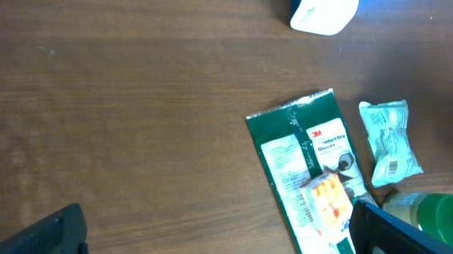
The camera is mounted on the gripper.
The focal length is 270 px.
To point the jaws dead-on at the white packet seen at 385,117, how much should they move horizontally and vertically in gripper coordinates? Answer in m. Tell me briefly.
It's 0.238m to the right and 0.089m down.
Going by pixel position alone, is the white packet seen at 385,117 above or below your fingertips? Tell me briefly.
In the picture, the white packet seen at 385,117 is above the fingertips.
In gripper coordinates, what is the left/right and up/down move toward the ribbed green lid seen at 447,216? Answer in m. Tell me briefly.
Move the gripper 0.271m to the right and 0.167m down.
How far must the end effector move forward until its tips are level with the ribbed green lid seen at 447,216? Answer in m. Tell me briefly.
About 0.165m along the axis.
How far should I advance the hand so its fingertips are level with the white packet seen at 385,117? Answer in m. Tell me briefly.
About 0.278m, forward only.
